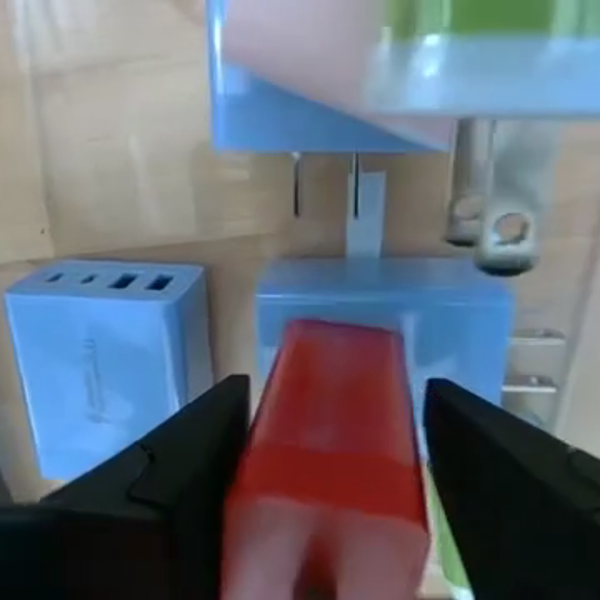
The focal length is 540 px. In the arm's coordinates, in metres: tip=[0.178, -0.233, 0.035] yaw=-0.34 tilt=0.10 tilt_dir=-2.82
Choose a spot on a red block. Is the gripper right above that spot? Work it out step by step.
Red block: pixel (325, 522)
Spot straight below the gripper: (334, 399)
Gap right in the picture ~ -0.001 m
Gap up in the picture ~ 0.006 m, after correcting for the viewing angle (in raw pixels, the point is below the landing spot)
Picture right, in the arm's axes = (cos(yaw), sin(yaw)) = (cos(-0.34), sin(-0.34)) = (0.943, -0.333)
Picture up, in the arm's axes = (-sin(yaw), cos(yaw)) = (0.333, 0.943)
Move = gap right * picture right + gap up * picture up = -0.001 * (0.943, -0.333) + 0.006 * (0.333, 0.943) = (0.001, 0.006) m
Target = tip + move = (0.178, -0.233) + (0.001, 0.006) = (0.179, -0.227) m
Length of the move = sqrt(0.001**2 + 0.006**2) = 0.006 m
Lined up (within 0.02 m)? 0.006 < 0.02, so yes
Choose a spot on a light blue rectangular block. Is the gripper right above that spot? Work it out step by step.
Light blue rectangular block: pixel (107, 317)
Spot straight below the gripper: (334, 399)
Gap right in the picture ~ -0.054 m
Gap up in the picture ~ 0.009 m
Picture right, in the arm's axes = (cos(yaw), sin(yaw)) = (cos(-0.34), sin(-0.34)) = (0.943, -0.333)
Picture up, in the arm's axes = (-sin(yaw), cos(yaw)) = (0.333, 0.943)
Move = gap right * picture right + gap up * picture up = -0.054 * (0.943, -0.333) + 0.009 * (0.333, 0.943) = (-0.048, 0.026) m
Target = tip + move = (0.178, -0.233) + (-0.048, 0.026) = (0.130, -0.207) m
Length of the move = sqrt((-0.048)**2 + 0.026**2) = 0.055 m
Lined up (within 0.02 m)? 0.055 >= 0.02, so no
